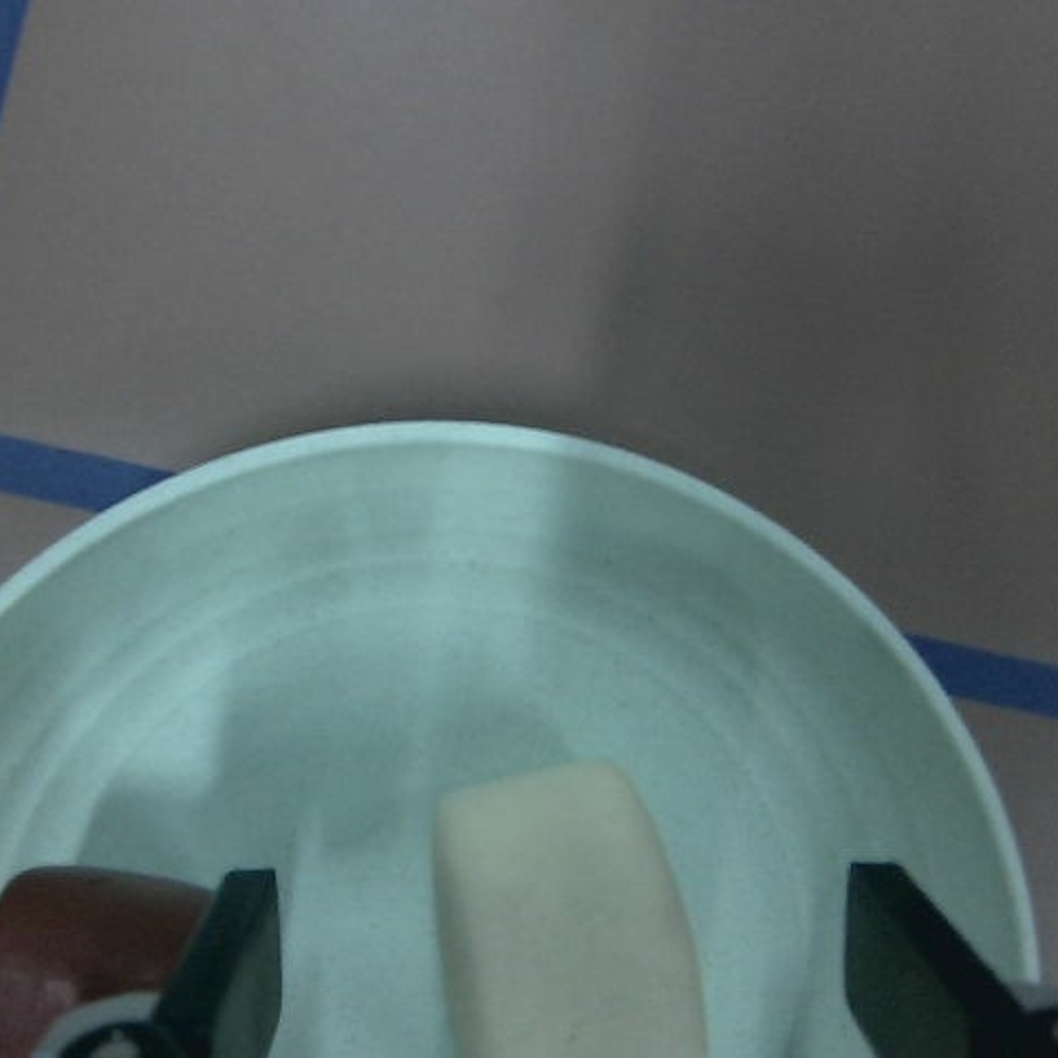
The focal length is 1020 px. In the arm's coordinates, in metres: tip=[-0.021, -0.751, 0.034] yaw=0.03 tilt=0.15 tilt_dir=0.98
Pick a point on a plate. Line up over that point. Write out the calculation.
Plate: at (318, 633)
Spot straight below the gripper: (551, 888)
Offset right in the image ≈ -0.038 m
Offset up in the image ≈ 0.041 m
Image right, in the arm's axes = (cos(yaw), sin(yaw)) = (cos(0.03), sin(0.03)) = (1.000, 0.030)
Image up, in the arm's axes = (-sin(yaw), cos(yaw)) = (-0.030, 1.000)
Move = offset right · image right + offset up · image up = -0.038 · (1.000, 0.030) + 0.041 · (-0.030, 1.000) = (-0.039, 0.040) m
New position = tip + move = (-0.021, -0.751) + (-0.039, 0.040) = (-0.060, -0.711) m
Length of the move = √((-0.039)² + 0.040²) = 0.056 m
Lined up before the move (within 0.02 m)? 0.056 ≥ 0.02, so no
